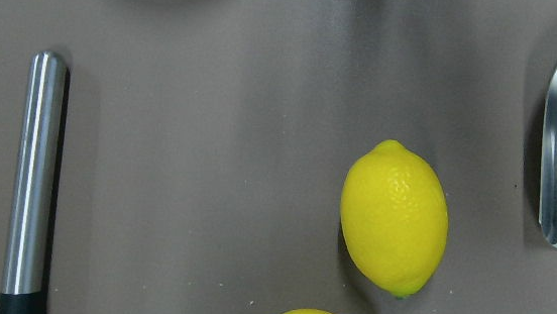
What gripper opening do I need for the lemon seen at [394, 204] (centimeters)? -> roughly 6.9 centimetres
